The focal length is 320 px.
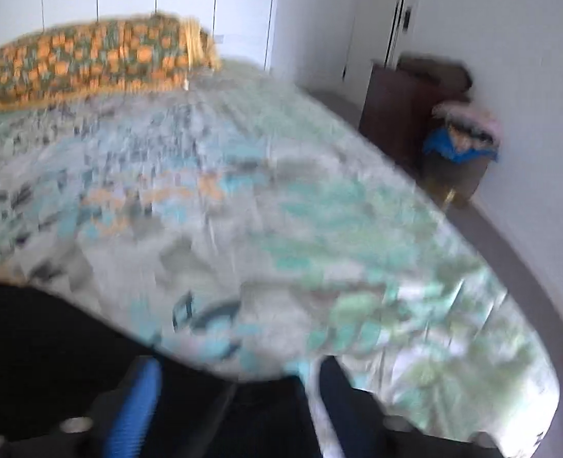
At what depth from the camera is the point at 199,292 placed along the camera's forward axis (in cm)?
31.5

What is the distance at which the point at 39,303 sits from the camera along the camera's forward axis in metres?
0.251

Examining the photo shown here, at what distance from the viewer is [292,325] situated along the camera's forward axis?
0.968 feet

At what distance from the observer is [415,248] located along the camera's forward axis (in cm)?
42.4

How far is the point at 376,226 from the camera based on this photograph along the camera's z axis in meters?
0.452

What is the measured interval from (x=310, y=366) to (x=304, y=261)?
13.7 centimetres

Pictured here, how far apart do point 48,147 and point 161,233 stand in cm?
46.6

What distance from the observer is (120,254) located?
13.52 inches

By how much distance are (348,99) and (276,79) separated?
2.052 m

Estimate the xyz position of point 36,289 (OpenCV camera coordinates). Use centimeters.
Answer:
(-26.5, 5.7, 26.4)

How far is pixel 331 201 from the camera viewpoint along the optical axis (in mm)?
485

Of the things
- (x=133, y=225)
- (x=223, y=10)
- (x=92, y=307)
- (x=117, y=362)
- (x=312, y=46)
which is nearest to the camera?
(x=117, y=362)

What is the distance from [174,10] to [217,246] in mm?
2142

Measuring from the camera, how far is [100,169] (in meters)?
0.492

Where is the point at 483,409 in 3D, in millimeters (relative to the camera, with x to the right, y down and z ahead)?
(208, 160, 226)

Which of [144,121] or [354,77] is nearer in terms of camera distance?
[144,121]

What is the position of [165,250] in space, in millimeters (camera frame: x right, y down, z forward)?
(-137, 24, 360)

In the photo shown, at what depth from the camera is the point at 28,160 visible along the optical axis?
0.514 m

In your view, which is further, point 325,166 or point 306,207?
point 325,166

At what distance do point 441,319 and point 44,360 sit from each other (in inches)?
16.46

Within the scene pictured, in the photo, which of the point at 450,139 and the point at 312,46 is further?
the point at 312,46

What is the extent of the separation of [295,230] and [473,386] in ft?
0.942

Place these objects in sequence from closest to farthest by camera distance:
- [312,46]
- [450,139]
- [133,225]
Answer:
[133,225], [450,139], [312,46]
